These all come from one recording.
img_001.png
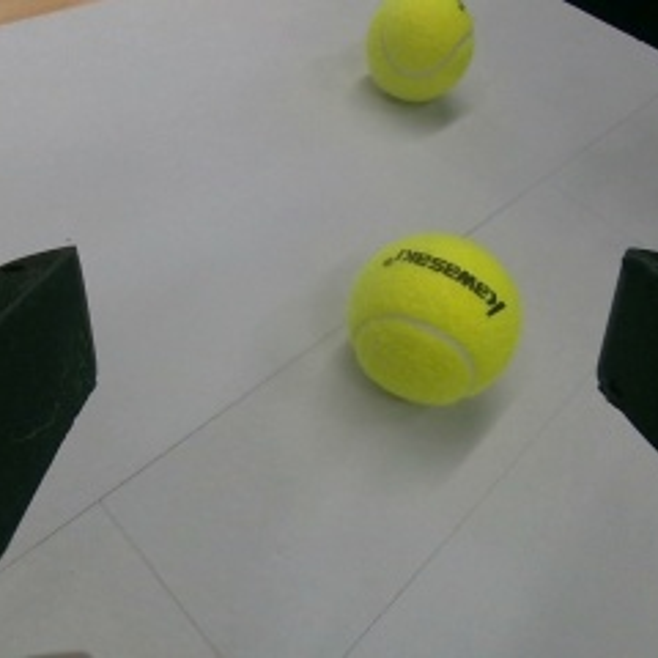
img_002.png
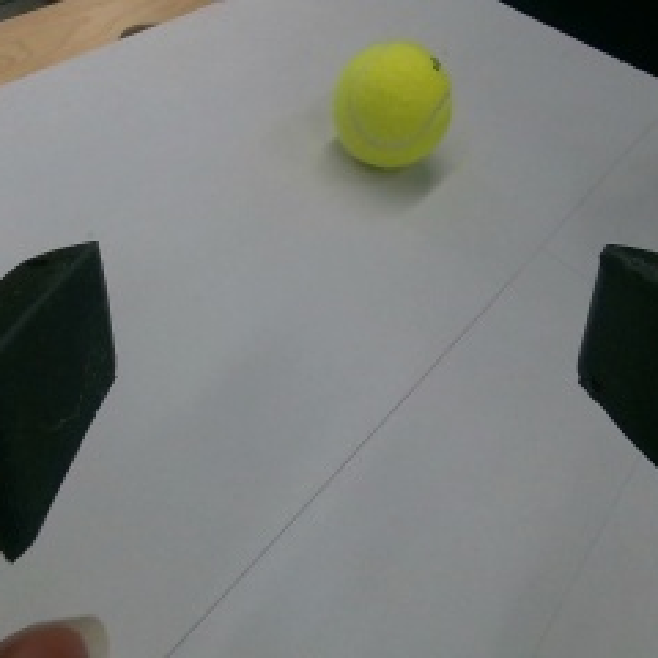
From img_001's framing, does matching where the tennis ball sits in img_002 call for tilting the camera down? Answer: yes
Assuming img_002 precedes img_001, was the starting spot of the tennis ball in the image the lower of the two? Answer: no
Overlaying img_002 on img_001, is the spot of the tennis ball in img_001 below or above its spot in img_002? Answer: below
